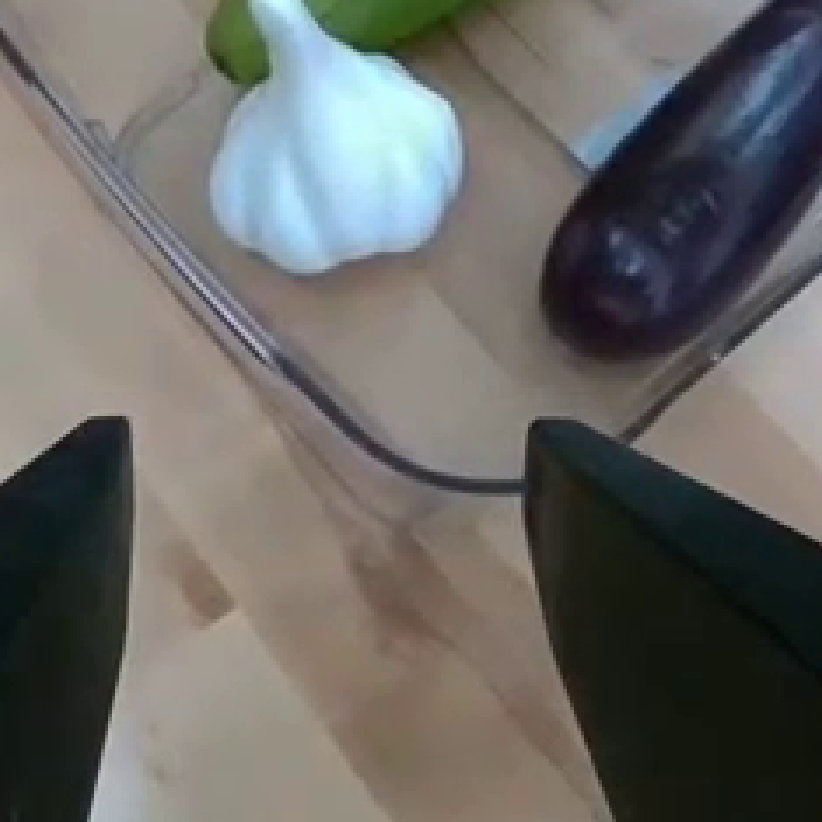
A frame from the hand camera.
From the garlic @ 330,162 to the eggplant @ 729,134: what is the 3D move in camera-relative left/right, up/down and forward/back? I need it in centimeters. Roughly is fine.
9cm right; 1cm up; 1cm forward
Does the garlic have a width above 2.3cm? (Y/N)
Y
